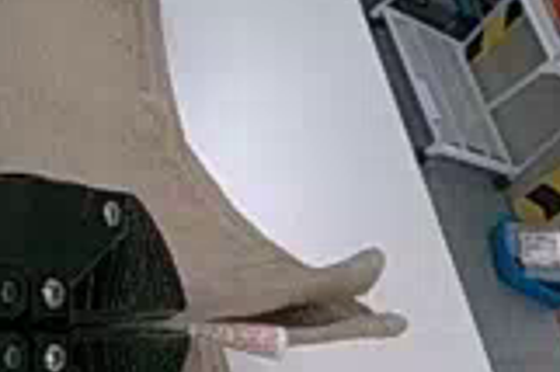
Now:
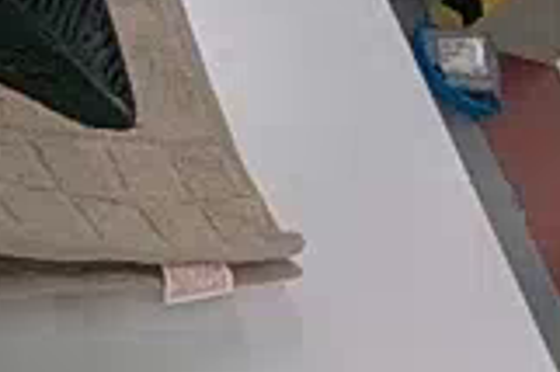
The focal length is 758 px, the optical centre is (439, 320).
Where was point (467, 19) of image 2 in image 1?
[550, 212]
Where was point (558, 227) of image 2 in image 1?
out of view
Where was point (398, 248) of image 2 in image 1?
out of view
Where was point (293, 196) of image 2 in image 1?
out of view
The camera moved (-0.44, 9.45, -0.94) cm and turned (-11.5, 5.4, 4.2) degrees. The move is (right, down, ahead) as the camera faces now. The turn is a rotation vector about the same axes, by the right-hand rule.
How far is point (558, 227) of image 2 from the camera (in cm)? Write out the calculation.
In image 1: out of view, so can't triangulate
Depth ≈ 249.9 cm
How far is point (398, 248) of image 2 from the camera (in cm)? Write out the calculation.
In image 1: out of view, so can't triangulate
Depth ≈ 41.8 cm
